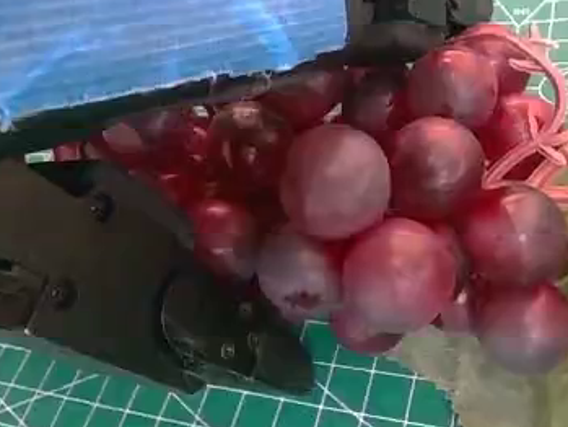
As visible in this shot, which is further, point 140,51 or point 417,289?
point 417,289

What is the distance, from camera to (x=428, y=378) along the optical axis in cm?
12.8

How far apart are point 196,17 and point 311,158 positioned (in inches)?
1.47

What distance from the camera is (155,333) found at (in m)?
0.09

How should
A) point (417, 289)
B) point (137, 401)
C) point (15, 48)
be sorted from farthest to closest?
point (137, 401)
point (417, 289)
point (15, 48)

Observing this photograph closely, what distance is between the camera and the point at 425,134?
0.10m

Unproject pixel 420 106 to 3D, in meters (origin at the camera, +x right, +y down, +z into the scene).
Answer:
(0.023, -0.018, 0.106)

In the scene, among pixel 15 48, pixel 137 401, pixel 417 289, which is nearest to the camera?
pixel 15 48

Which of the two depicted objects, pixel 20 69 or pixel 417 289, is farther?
pixel 417 289

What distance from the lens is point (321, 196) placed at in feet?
0.31

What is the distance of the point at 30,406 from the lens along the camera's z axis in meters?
0.17

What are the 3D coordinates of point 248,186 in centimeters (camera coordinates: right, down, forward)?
(-0.6, -0.5, 10.9)

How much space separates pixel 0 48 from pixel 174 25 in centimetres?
1.6

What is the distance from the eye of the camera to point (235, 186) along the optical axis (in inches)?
4.31

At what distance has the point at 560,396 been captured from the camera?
113 millimetres

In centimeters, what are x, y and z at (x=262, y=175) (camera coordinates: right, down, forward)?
(-0.3, -0.6, 10.6)

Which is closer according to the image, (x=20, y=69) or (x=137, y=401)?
(x=20, y=69)

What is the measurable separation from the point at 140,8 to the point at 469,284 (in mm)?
70

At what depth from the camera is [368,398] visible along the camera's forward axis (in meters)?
0.14

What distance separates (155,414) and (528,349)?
93 millimetres

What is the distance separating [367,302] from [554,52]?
0.409 ft

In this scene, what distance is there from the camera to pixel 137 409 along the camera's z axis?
0.519ft
